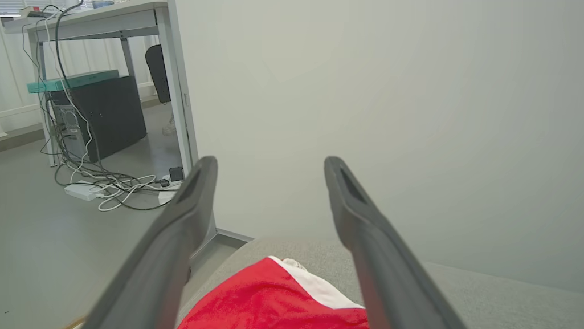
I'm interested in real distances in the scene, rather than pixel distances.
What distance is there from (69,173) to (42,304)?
1.02m

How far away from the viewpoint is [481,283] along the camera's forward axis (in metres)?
0.34

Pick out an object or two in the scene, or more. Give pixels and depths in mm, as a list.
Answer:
- desk (86, 19): 1051 mm
- pale partition wall (400, 92): 528 mm

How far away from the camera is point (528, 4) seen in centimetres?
40.5

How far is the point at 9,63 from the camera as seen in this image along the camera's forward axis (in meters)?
1.96

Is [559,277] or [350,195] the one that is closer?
[350,195]

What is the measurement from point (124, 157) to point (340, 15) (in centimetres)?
163.9

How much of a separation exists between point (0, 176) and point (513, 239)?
244.2 centimetres

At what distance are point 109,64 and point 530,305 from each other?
10.106 ft

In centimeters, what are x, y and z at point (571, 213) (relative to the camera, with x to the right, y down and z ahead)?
(48.9, 8.6, 49.2)

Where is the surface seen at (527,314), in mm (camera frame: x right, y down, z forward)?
(239, 152, 290)

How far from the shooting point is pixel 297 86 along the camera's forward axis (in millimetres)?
605

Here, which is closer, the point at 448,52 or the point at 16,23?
the point at 448,52

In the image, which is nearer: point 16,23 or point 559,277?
point 559,277

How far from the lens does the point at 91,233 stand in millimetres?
1042

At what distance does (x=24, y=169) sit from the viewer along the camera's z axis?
1.65 meters

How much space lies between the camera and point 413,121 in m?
0.54

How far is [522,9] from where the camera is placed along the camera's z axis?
41.2 centimetres
